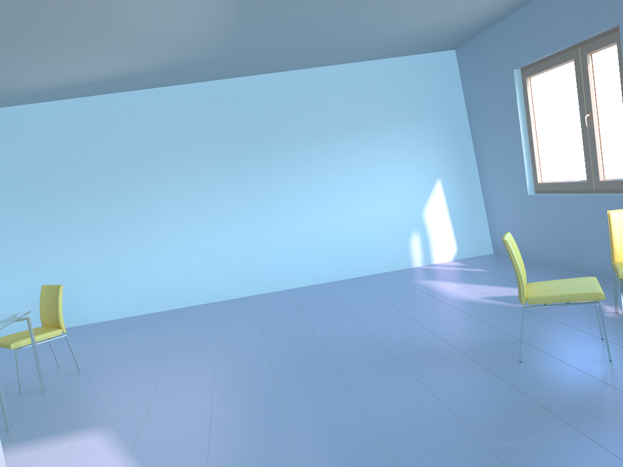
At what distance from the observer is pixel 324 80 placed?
6.34 meters

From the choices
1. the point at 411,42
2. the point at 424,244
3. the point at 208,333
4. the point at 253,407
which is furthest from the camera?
the point at 424,244

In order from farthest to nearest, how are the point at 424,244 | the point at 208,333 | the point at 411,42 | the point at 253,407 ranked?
1. the point at 424,244
2. the point at 411,42
3. the point at 208,333
4. the point at 253,407

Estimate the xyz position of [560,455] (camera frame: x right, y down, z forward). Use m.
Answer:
(0.96, 0.86, 2.08)

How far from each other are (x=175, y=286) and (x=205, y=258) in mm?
469

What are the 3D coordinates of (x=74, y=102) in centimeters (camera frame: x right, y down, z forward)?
(-261, -145, 595)

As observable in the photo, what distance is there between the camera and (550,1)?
4663mm

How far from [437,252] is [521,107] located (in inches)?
74.5

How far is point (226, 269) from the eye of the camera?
6180 millimetres

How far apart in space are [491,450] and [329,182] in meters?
4.37

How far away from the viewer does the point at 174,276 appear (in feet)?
20.1

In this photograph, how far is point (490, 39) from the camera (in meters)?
5.74

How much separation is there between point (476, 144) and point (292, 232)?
244 centimetres

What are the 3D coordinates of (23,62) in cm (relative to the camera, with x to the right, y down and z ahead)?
(-234, -138, 438)

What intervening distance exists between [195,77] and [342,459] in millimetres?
4663

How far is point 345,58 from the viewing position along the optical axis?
6113 mm

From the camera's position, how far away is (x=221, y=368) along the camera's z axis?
12.4ft

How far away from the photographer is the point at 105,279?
605 cm

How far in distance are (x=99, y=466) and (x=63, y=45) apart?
309cm

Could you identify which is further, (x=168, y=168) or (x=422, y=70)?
(x=422, y=70)

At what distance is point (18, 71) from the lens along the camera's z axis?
181 inches

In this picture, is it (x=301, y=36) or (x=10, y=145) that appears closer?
(x=301, y=36)
